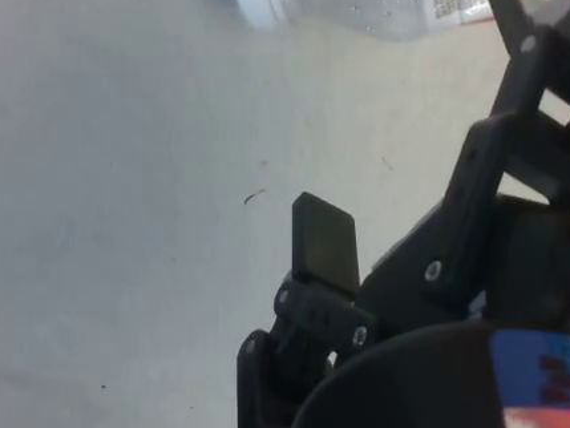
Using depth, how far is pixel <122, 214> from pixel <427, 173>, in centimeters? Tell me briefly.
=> As the crow flies, pixel <122, 214> to pixel <427, 173> is 18 cm.
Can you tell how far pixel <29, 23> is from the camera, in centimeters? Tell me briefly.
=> Pixel <29, 23> has a depth from the camera of 39 cm.
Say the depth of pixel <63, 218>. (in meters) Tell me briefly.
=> Along the camera's viewing axis, pixel <63, 218> is 0.47 m out.
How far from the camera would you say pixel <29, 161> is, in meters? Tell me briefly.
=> The distance between the lens and pixel <29, 161> is 0.45 m.
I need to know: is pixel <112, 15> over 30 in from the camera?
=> No
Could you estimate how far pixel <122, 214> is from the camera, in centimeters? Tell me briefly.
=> The range from the camera to pixel <122, 214> is 47 cm.
